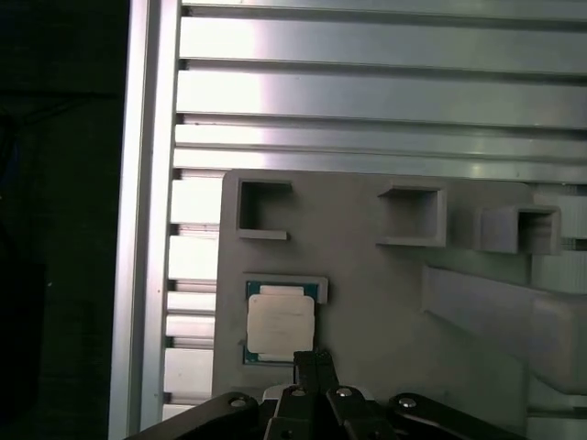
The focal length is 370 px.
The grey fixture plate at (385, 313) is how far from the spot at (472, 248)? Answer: 75 mm
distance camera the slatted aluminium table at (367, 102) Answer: 261 mm
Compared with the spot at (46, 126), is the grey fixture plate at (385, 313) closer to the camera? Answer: Yes
